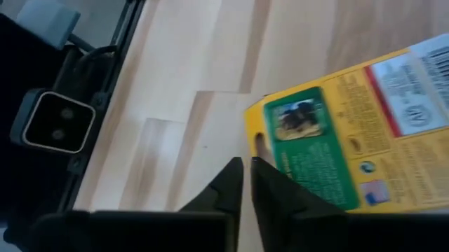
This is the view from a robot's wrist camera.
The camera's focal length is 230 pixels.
Lining my fingers up with the box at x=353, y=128 takes a sideways move of 5.0 centimetres right.
Seen from the hand camera, aiming at the box calls for a shift up.
